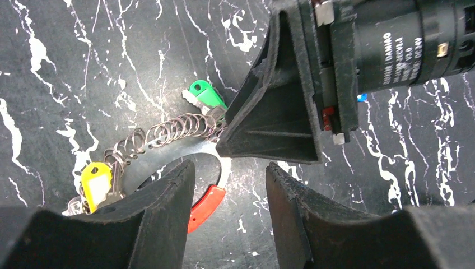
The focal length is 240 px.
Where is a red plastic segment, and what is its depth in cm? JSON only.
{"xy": [206, 205], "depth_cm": 23.9}
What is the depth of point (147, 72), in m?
0.229
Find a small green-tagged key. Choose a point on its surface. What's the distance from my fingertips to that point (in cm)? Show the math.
Where the fingertips would meet: pixel (229, 165), depth ≈ 14.9 cm
Small green-tagged key: pixel (201, 89), depth ≈ 23.9 cm
Ahead = object depth - fingertip depth = 23.9 - 14.9 = 9.0 cm
Right of the fingertips ≈ -2.8 cm
Down from the fingertips ≈ -6.4 cm
Total distance = sqrt(ahead^2 + right^2 + down^2) = sqrt(9.0^2 + (-2.8)^2 + (-6.4)^2) = 11.4 cm
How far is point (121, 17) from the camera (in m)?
0.223
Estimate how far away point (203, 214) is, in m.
0.237
